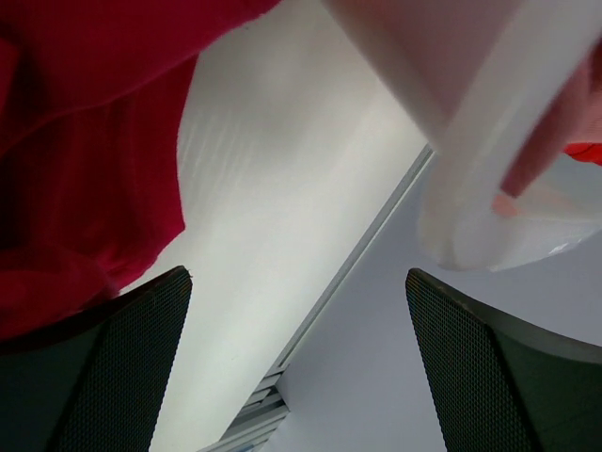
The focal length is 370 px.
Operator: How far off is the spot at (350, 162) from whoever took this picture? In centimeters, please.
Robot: 21.0 cm
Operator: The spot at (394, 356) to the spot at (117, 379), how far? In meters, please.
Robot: 0.323 m
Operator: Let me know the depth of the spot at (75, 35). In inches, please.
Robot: 3.4 in
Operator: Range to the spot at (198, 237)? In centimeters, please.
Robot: 18.3 cm
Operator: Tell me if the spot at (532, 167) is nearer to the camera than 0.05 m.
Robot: No
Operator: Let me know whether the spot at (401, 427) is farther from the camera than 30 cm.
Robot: Yes
